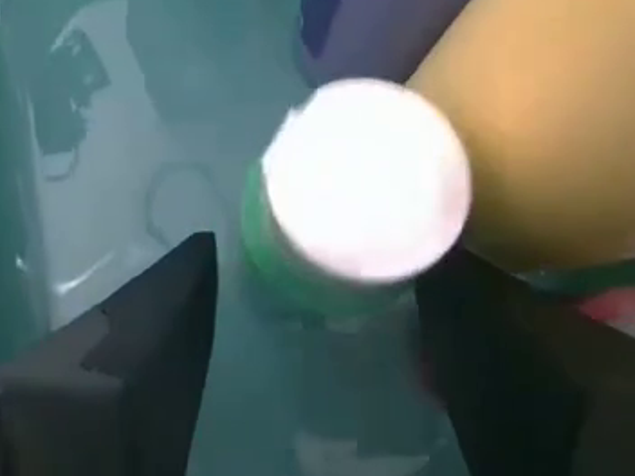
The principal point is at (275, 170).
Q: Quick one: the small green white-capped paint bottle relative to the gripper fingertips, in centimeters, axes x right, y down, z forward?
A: [0.1, -1.4, -3.4]
